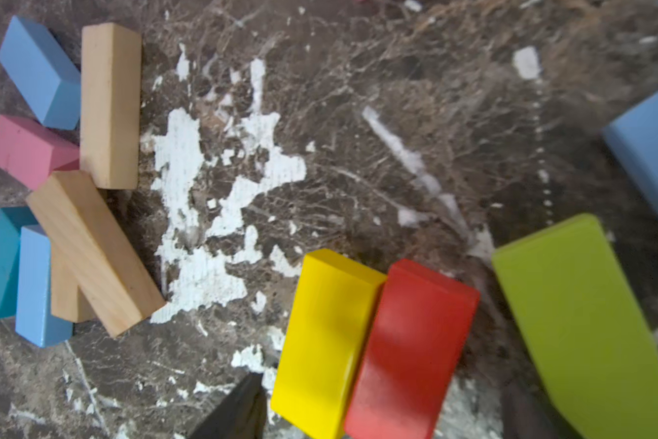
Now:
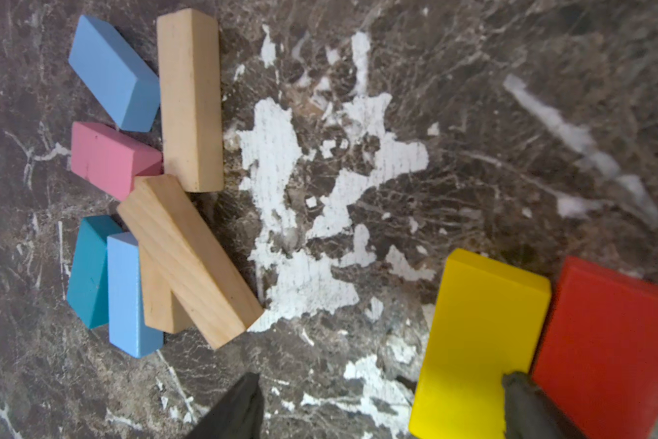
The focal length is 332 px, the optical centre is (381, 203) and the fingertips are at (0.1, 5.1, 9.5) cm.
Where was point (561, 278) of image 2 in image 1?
[388, 274]
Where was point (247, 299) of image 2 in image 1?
[149, 291]
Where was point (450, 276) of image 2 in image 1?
[306, 271]
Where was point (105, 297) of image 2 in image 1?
[14, 287]
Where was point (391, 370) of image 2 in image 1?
[270, 358]
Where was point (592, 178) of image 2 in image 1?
[422, 194]
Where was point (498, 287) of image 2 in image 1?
[339, 280]
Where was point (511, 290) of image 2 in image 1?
[347, 283]
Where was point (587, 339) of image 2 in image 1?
[401, 324]
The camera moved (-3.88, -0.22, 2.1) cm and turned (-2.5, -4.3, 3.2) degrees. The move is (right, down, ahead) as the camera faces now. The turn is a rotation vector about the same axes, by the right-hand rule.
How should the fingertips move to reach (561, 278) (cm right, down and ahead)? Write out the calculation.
Match in image 1: (388, 274)
Lens distortion: small
Corrected for the turn = (388, 274) rotated by (2.5, 4.3, -3.2) degrees = (416, 258)
Disparity in x = 416 - 561 = -145 px
Pixels from centre = 416 - 381 = 35 px
Depth = (focal length * move right - pixels from centre * move ahead) / disparity = (332 * (-3.88) - 35 * 2.1) / (-145) = (-1288.16 - 73.5) / (-145) = -1361.66 / (-145) = 9.4 cm
Right of the camera = (x - centre x) * depth / focal length = (561 - 381) * 9.4 / 332 = 5.1 cm
Down from the camera = (y - centre y) * depth / focal length = (278 - 203) * 9.4 / 332 = 2.1 cm
Offset = (right, down, depth) - fingertips = (5.1, 2.1, 9.4) - (0.1, 5.1, 9.5) = (5.0, -3.0, -0.1) cm
Is that point where the fingertips would close? no
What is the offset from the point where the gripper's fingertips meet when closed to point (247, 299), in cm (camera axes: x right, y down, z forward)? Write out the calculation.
Match in image 1: (149, 291)
Lens distortion: small
Corrected for the turn = (149, 291) rotated by (2.5, 4.3, -3.2) degrees = (191, 283)
Disparity in x = 191 - 247 = -56 px
Pixels from centre = 191 - 381 = -190 px
Depth = (focal length * move right - pixels from centre * move ahead) / disparity = (332 * (-3.88) - (-190) * 2.1) / (-56) = (-1288.16 - (-399)) / (-56) = -889.16 / (-56) = 15.9 cm
Right of the camera ≈ -6.4 cm
Down from the camera ≈ 4.3 cm
Offset = (right, down, depth) - fingertips = (-6.4, 4.3, 15.9) - (0.1, 5.1, 9.5) = (-6.5, -0.8, 6.4) cm
Is that point where the fingertips would close? no
